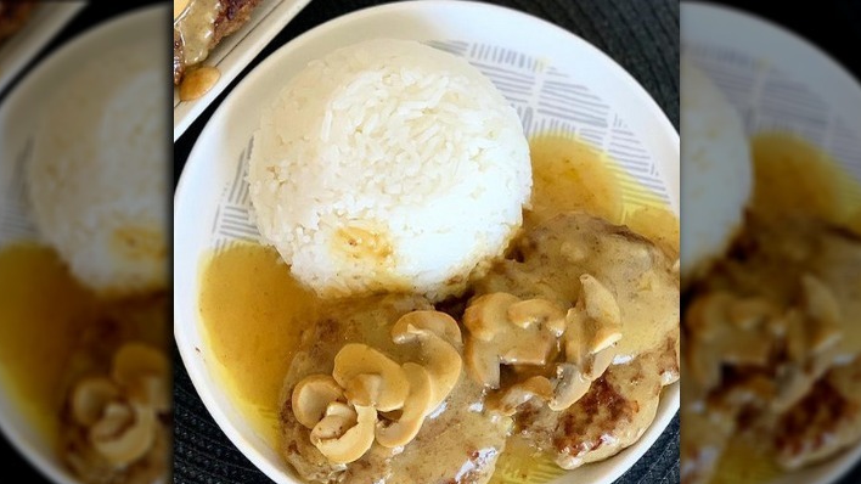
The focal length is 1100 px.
For a two-finger grasp, how wide is the mound of white rice @ <388, 170>? Reply in plain English. -> In reality, the mound of white rice @ <388, 170> is 0.111 metres wide.
open gripper how much for the mushroom slice @ <592, 326>? Reply in plain English. -> A grasp on the mushroom slice @ <592, 326> requires a jaw opening of about 0.020 metres.
how long is the mushroom slice @ <592, 326> actually, not in the image
Reply in plain English. -> The physical length of the mushroom slice @ <592, 326> comes to roughly 0.035 metres.
depth from camera for the mushroom slice @ <592, 326>
Reply in plain English. -> The scene depth at the mushroom slice @ <592, 326> is 0.399 metres.
